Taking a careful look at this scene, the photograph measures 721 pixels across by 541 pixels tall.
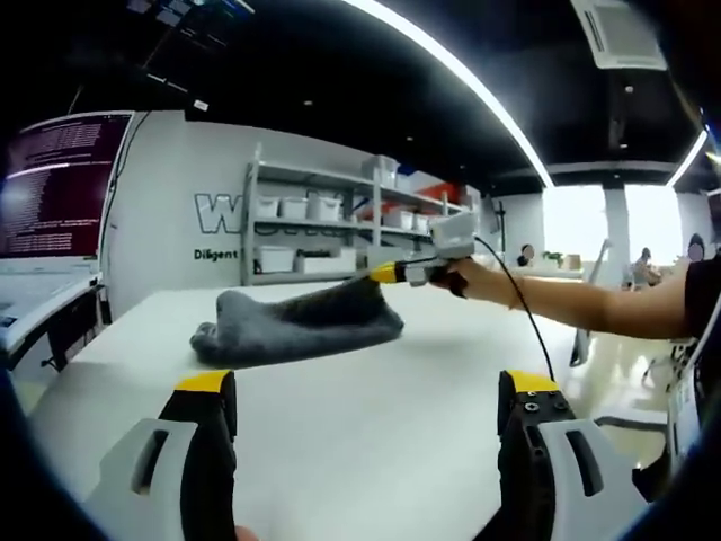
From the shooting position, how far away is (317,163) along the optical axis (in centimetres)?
310.0

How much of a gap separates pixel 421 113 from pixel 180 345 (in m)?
3.48

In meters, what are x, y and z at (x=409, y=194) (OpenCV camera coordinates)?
(0.638, -1.097, 3.332)

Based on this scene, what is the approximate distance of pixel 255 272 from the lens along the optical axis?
2.36 meters

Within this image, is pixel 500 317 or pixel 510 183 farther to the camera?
pixel 510 183

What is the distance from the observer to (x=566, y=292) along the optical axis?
0.927 ft

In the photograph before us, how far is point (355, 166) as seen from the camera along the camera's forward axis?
354.4 centimetres

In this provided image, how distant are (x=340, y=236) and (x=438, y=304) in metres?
2.76

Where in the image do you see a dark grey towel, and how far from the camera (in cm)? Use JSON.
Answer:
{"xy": [295, 326], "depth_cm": 38.6}

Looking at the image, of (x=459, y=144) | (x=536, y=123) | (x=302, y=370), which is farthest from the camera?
(x=459, y=144)

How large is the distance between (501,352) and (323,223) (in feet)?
7.55

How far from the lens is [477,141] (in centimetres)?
334.0

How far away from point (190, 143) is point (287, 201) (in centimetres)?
149.8

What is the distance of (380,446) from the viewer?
0.513 feet

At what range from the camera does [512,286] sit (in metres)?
0.33

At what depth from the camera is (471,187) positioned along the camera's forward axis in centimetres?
535.3

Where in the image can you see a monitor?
(62, 180)

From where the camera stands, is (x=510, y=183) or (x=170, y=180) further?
(x=510, y=183)

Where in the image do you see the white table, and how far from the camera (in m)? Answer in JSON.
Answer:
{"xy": [372, 451], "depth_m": 0.151}

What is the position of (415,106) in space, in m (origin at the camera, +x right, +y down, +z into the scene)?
(0.646, -2.130, 2.552)
